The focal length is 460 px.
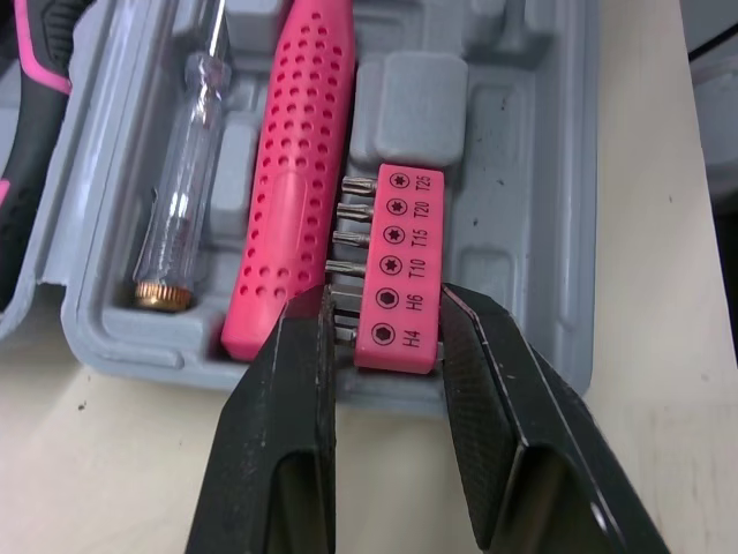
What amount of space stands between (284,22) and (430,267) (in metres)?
0.076

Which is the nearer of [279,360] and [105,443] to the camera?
[279,360]

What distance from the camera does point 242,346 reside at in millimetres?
96

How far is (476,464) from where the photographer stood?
7.0 centimetres

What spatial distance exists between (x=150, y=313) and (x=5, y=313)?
0.123ft

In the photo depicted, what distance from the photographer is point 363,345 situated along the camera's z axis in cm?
9.2

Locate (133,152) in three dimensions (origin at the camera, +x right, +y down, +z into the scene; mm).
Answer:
(-55, -29, 105)

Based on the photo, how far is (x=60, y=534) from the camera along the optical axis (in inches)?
4.54

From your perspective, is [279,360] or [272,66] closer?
[279,360]

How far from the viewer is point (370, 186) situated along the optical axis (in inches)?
4.34

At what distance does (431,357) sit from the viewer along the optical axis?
0.091 meters

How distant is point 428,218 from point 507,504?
0.060 meters

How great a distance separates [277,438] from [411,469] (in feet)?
0.194

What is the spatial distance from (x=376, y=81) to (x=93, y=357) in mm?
93

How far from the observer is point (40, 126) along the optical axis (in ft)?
0.375

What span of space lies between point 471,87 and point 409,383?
0.082 metres

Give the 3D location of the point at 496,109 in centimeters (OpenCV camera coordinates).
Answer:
(3.4, -4.5, 12.1)

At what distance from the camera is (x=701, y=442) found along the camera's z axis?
0.109 meters

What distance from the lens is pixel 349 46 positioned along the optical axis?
11.7 cm

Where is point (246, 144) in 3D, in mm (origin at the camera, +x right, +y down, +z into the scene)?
(-32, -33, 115)
